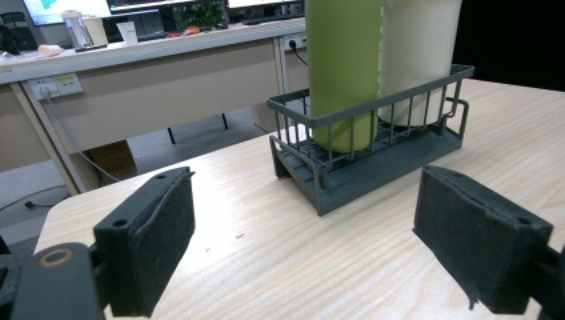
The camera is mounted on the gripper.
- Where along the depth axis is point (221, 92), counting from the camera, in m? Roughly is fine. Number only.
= 1.59
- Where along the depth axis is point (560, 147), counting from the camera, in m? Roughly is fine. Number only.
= 0.36
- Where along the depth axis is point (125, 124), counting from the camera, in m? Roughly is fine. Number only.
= 1.43
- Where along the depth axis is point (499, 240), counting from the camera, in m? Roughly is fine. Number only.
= 0.07
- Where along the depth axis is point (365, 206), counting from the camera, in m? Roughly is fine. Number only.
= 0.30
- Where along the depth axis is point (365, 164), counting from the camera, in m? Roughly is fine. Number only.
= 0.33
